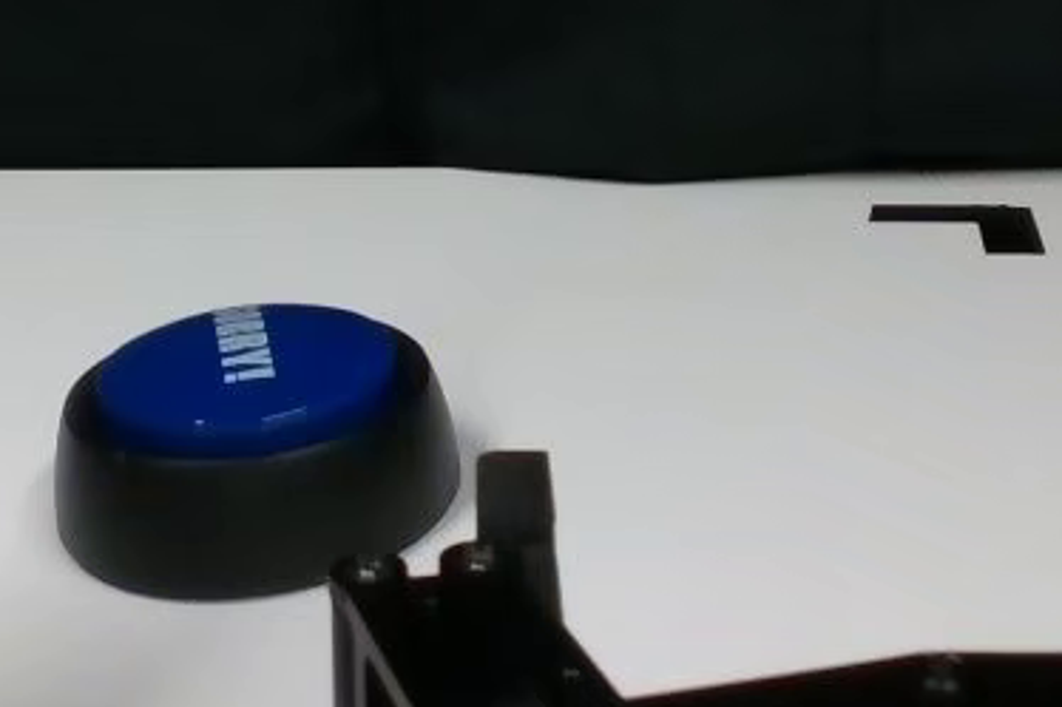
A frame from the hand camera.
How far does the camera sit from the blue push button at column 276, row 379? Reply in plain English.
The depth of the blue push button at column 276, row 379 is 352 millimeters.
